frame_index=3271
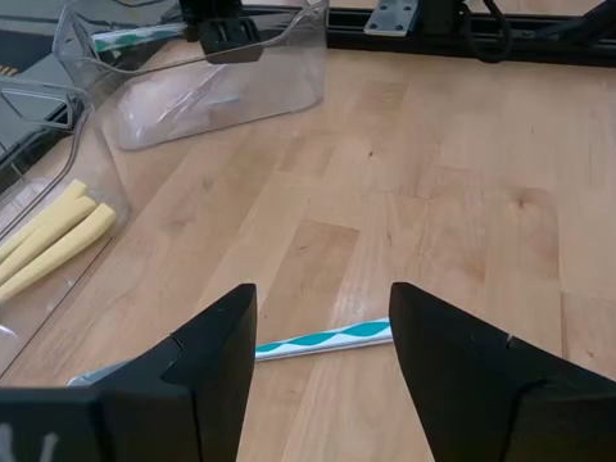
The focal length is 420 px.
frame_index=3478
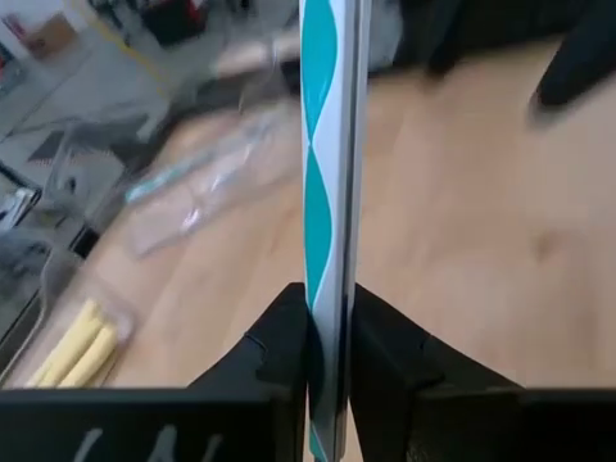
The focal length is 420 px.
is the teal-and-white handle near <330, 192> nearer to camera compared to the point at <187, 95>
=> yes
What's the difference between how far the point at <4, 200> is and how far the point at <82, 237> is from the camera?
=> 231.8 cm
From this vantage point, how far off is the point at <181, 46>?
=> 364.4 cm
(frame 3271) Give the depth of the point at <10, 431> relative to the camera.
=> 3.5 cm
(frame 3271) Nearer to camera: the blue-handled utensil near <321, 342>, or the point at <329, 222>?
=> the blue-handled utensil near <321, 342>
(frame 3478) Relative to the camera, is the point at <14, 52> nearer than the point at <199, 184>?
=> no
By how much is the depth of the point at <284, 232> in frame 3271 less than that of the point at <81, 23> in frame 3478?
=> 414.8 cm
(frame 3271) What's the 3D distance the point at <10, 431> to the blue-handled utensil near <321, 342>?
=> 23.4 cm
